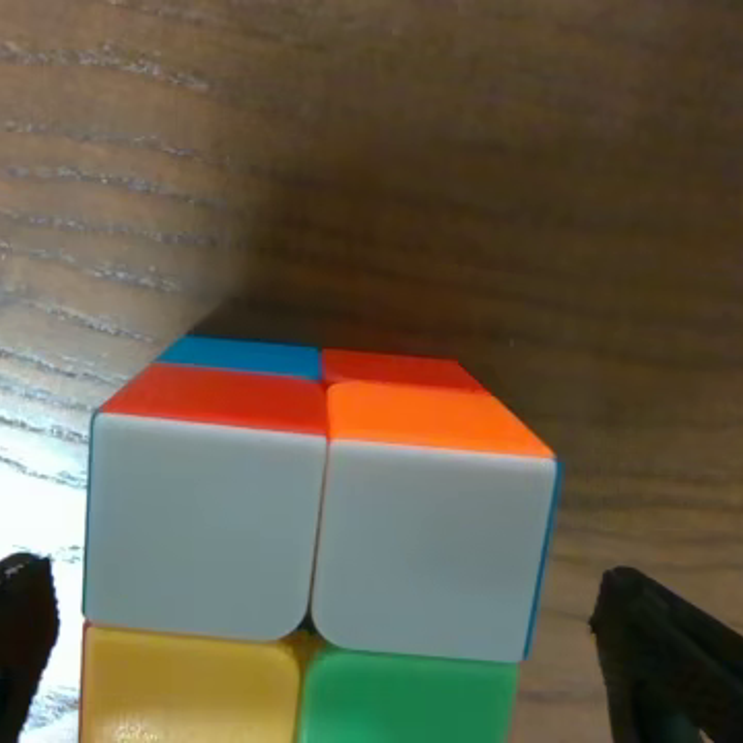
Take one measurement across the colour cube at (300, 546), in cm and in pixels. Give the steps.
Actual size ≈ 4.9 cm
Endpoints: (88, 536), (543, 559)
Size in the image = √((543 - 88)² + (559 - 536)²) = 456 px
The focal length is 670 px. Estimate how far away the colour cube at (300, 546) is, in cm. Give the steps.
Distance from the camera = focal length · actual size / size in the image = 670 · 4.9 / 456 = 7.2 cm
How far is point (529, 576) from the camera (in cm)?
7.3
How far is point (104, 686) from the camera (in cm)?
7.6
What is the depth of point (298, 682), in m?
0.075
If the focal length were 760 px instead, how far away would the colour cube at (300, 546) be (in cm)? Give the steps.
Distance from the camera = focal length · actual size / size in the image = 760 · 4.9 / 456 = 8.2 cm
